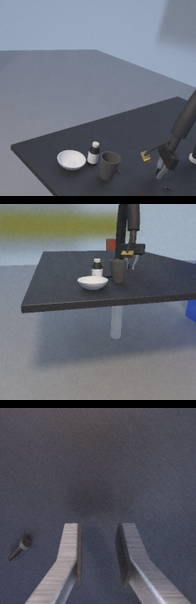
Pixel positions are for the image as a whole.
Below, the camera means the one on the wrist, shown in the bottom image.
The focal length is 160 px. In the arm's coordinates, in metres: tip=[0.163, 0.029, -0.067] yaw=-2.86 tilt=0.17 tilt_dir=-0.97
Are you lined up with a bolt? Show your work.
Bolt: at (23, 546)
Where the gripper would land: (98, 517)
Offset right in the picture ≈ -0.061 m
Offset up in the picture ≈ -0.024 m
Picture right, in the arm's axes = (cos(yaw), sin(yaw)) = (cos(-2.86), sin(-2.86)) = (-0.961, -0.278)
Picture up, in the arm's axes = (-sin(yaw), cos(yaw)) = (0.278, -0.961)
Move = offset right × picture right + offset up × picture up = -0.061 × (-0.961, -0.278) + (-0.024) × (0.278, -0.961) = (0.052, 0.040) m
New position = tip + move = (0.163, 0.029) + (0.052, 0.040) = (0.215, 0.069) m
Distance to move = √(0.052² + 0.040²) = 0.066 m
Lined up (within 0.02 m)? 0.066 ≥ 0.02, so no
